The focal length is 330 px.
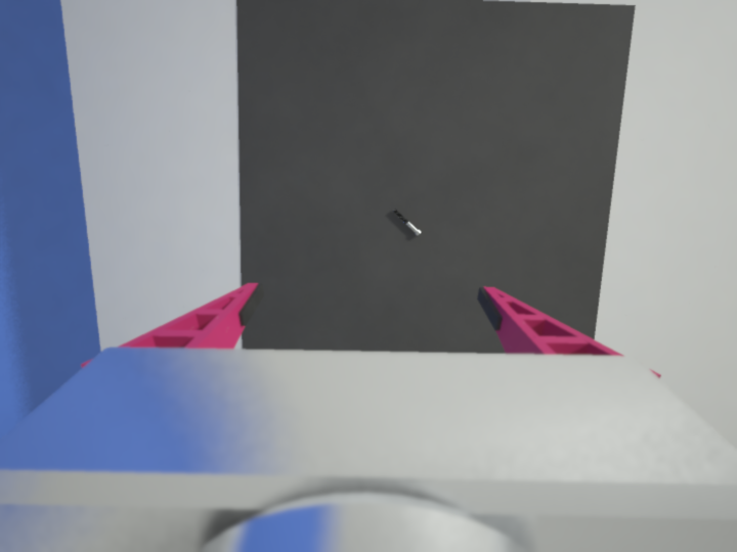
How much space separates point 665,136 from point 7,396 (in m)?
0.79

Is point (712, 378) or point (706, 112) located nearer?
point (706, 112)

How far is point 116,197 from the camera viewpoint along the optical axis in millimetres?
289

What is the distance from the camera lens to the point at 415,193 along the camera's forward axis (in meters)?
0.29

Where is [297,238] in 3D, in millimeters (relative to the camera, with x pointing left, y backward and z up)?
(62, -292, 33)

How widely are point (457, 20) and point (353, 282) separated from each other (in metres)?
0.23

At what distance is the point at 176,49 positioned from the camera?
0.27 metres

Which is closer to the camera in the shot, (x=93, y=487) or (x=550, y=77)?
(x=93, y=487)

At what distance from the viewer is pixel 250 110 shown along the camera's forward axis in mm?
279

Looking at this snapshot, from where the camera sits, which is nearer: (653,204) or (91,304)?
(653,204)

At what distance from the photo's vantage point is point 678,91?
276mm

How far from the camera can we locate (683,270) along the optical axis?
0.966ft

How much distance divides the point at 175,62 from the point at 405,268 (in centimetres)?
25.6

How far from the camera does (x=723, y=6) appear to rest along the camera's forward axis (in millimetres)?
267

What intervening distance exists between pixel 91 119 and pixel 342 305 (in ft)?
0.86

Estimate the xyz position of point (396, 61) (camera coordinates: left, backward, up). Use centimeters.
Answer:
(-2.3, -27.3, 17.5)

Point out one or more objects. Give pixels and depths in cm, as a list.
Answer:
- bolt [407, 223]: 28.5 cm

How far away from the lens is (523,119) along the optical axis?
10.95 inches
